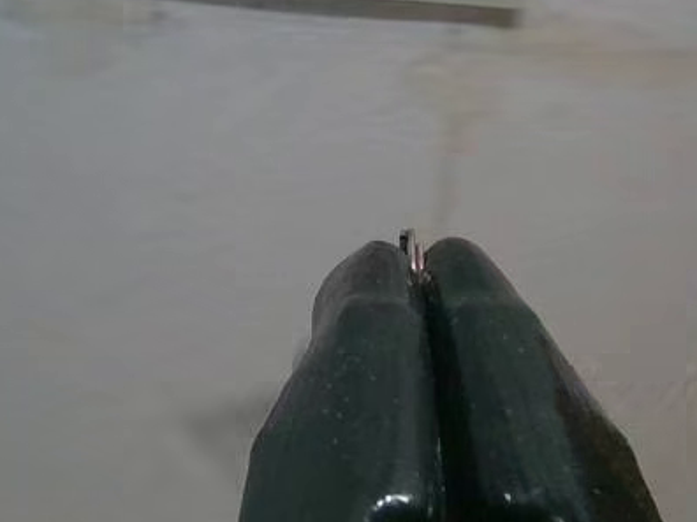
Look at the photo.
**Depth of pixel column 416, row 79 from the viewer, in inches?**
roughly 16.2 inches

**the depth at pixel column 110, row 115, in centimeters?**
roughly 41.8 centimeters

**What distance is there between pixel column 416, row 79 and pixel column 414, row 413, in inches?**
roughly 14.5 inches

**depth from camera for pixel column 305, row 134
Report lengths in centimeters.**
roughly 42.6 centimeters

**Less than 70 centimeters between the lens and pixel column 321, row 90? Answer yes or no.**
yes

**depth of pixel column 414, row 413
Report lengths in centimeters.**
roughly 6.3 centimeters

